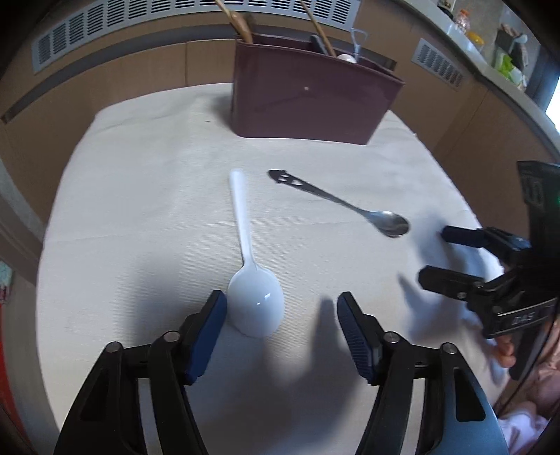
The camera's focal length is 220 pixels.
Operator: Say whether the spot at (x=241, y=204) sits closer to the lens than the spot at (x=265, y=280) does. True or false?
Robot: False.
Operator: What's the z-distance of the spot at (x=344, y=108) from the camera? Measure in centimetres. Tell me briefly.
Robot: About 19.5 cm from the camera.
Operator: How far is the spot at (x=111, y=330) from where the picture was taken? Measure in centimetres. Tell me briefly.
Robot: Approximately 9.3 cm.
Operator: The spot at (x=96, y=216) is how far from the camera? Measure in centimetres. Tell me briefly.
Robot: Depth: 13.0 cm.
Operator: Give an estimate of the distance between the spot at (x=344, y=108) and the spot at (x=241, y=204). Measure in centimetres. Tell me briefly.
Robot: Somewhere around 15.4 cm.
